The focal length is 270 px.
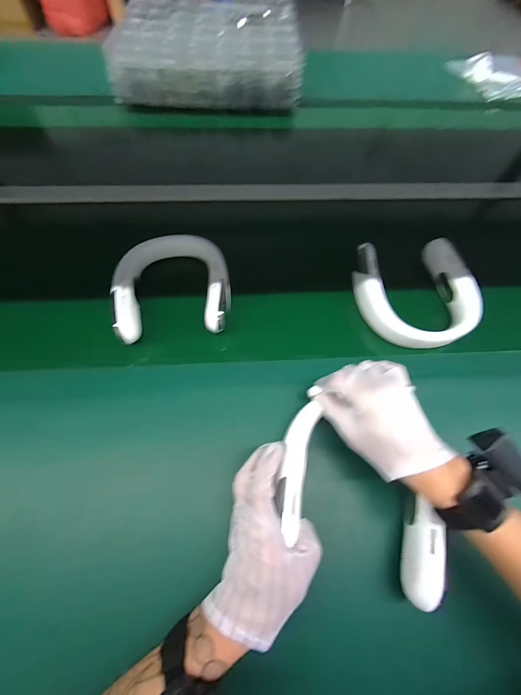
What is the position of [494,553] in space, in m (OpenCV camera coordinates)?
(0.218, 0.192, 0.255)

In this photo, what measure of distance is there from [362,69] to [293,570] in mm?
1584

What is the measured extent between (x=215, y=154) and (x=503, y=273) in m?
1.80

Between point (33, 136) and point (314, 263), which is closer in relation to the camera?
point (33, 136)

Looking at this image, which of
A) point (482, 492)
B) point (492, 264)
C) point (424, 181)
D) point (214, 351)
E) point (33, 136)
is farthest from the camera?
point (492, 264)

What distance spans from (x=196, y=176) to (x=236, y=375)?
2.664ft

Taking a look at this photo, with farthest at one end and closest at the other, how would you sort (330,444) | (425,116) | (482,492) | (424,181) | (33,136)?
(424,181)
(425,116)
(33,136)
(330,444)
(482,492)

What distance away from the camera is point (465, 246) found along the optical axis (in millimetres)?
1537

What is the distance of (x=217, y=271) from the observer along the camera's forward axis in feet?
1.55

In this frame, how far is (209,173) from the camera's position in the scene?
105.9cm

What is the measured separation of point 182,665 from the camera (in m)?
0.23

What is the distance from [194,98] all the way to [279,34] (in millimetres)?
301

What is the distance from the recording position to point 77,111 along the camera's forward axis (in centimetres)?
91.7

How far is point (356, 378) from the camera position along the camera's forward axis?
1.012 feet

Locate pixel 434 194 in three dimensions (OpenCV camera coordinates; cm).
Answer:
(86.9, -76.4, 137.2)

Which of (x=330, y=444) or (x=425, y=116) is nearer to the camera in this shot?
(x=330, y=444)

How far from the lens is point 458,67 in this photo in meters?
0.97

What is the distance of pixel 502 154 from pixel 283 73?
40.03 inches

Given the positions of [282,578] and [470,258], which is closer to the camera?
[282,578]

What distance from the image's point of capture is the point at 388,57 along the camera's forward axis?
103.7 centimetres

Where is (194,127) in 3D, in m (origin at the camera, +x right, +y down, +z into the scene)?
(-0.219, -0.733, 0.916)

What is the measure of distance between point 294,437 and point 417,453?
0.13m

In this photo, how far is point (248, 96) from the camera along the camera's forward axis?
79.0 centimetres
